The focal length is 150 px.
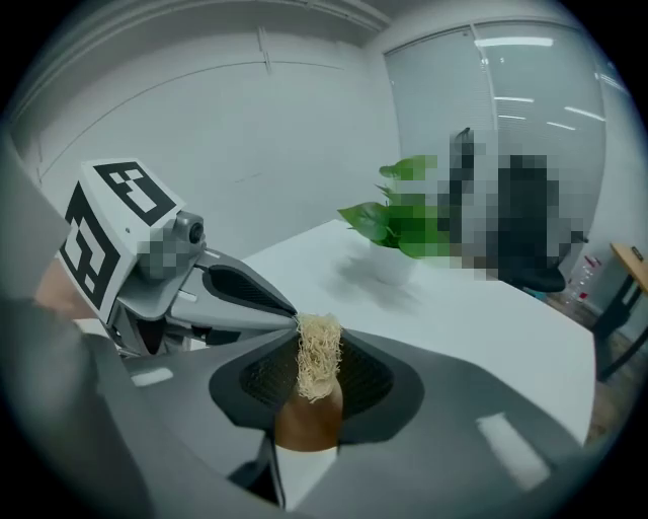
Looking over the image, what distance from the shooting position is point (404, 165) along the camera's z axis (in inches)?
8.40

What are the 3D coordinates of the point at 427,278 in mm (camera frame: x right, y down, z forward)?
(220, 46, 281)

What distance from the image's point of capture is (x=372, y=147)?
4.955ft

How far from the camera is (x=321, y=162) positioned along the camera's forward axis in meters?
1.361

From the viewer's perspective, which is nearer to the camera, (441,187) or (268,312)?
(268,312)

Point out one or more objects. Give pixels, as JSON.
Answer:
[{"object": "brown bowl", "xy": [306, 425]}]

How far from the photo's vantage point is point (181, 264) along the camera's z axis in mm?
94

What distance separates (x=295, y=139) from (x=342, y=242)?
1262 millimetres

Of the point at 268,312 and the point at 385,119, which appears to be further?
the point at 385,119

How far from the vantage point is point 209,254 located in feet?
0.417

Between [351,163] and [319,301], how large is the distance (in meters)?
1.659

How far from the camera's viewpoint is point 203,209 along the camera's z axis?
1.032 m

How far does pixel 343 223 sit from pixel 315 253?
23.3 cm

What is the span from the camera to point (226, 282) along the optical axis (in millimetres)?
130

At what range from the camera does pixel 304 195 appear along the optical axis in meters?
1.413

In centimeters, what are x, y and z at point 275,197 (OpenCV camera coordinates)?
(-41.9, -53.2, 129.8)

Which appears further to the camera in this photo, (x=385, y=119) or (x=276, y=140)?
(x=385, y=119)

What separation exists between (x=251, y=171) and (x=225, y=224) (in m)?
0.498
